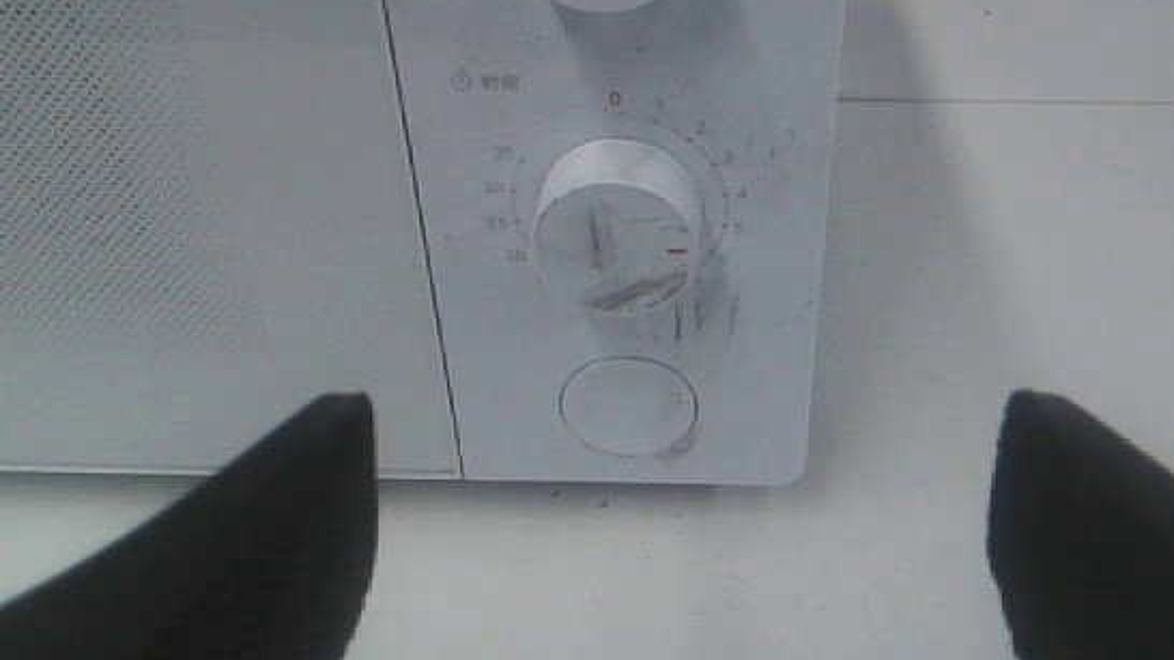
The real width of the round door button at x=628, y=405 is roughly 1.4 inches.
